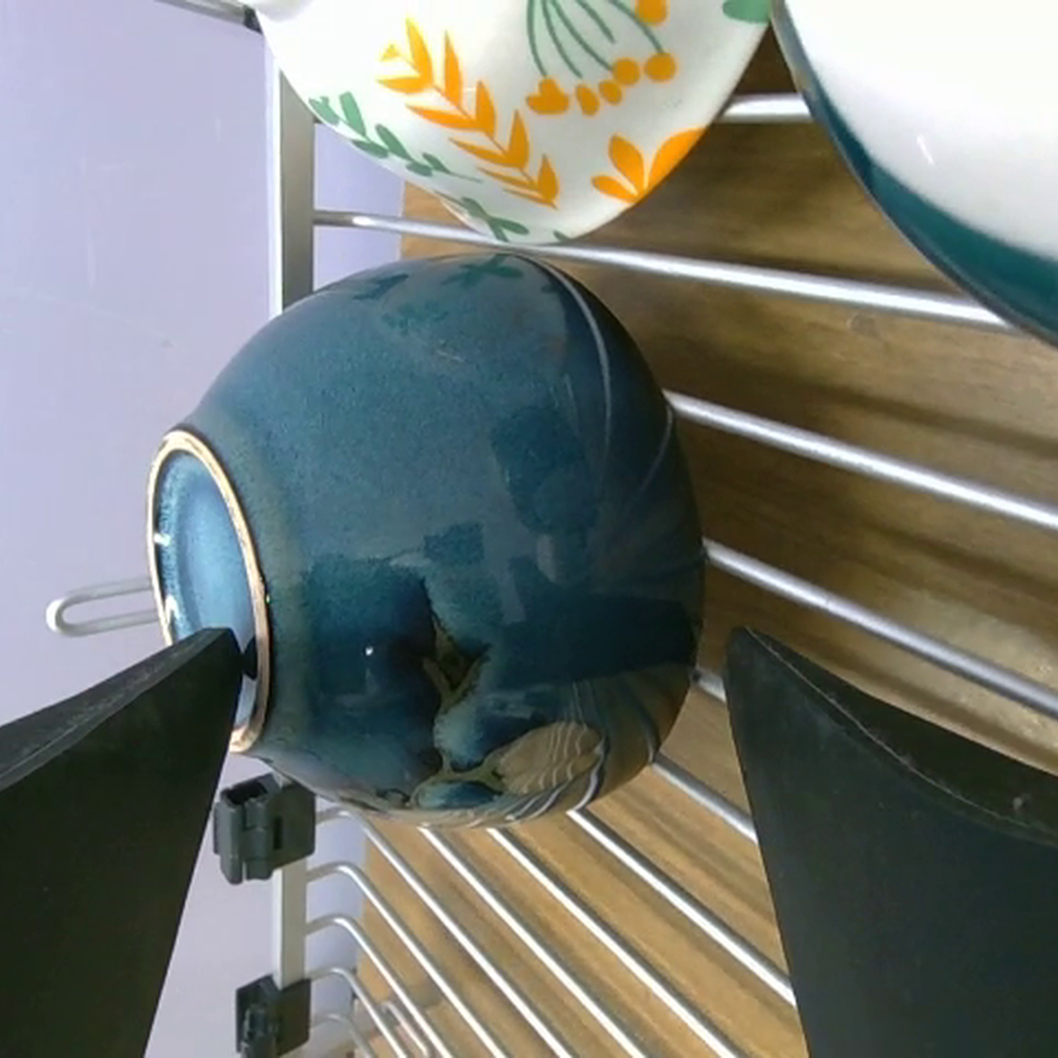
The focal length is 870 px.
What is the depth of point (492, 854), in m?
0.306
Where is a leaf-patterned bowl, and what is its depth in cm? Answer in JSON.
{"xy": [538, 115], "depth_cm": 13.3}
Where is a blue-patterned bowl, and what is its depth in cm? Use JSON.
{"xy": [426, 494], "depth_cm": 13.5}
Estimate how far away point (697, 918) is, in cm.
22.6
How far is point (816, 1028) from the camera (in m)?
0.107
